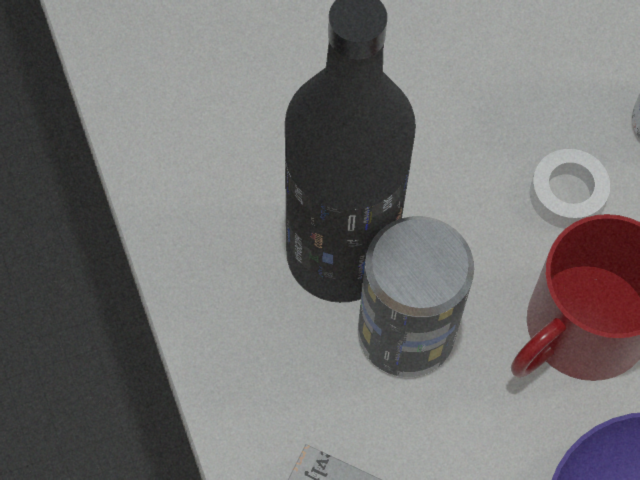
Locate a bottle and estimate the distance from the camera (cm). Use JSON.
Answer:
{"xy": [345, 155], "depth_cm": 82.6}

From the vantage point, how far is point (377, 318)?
2.998 ft

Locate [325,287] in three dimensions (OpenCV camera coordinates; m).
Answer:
(0.004, 0.032, 0.990)

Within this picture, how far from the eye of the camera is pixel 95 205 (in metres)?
1.880

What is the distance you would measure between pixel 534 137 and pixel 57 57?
1047 millimetres

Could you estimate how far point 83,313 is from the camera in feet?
5.974

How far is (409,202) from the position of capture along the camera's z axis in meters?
1.042

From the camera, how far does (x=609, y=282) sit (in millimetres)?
1015

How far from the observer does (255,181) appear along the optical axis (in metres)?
1.046

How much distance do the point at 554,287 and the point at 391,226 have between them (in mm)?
167

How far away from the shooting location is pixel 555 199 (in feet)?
3.357

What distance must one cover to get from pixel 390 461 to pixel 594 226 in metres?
0.202

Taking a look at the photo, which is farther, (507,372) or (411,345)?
(507,372)

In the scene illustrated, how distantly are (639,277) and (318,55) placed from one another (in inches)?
11.22

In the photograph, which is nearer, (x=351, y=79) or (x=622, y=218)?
(x=351, y=79)

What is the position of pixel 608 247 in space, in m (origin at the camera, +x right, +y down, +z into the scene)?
(0.192, 0.005, 0.987)

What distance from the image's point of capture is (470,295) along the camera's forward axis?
1.014 meters

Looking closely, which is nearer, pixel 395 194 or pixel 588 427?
pixel 395 194
